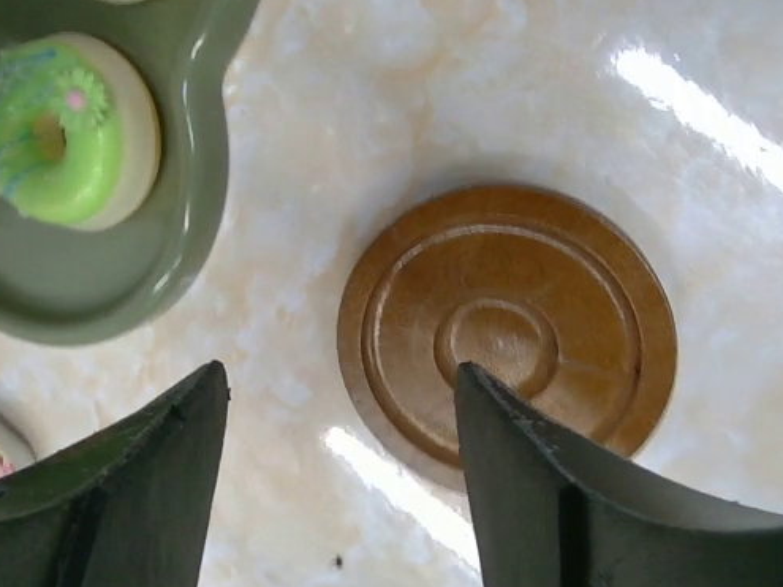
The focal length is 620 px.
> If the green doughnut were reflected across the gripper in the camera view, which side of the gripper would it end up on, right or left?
right
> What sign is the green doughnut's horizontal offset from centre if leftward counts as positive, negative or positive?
positive
